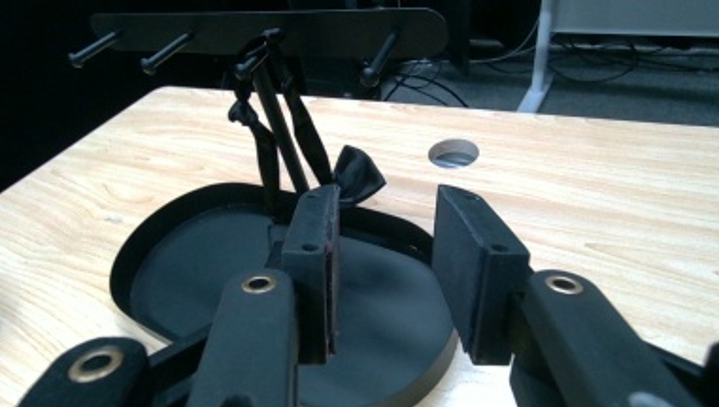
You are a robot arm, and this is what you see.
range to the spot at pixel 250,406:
4.8cm
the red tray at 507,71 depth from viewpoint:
red tray not found
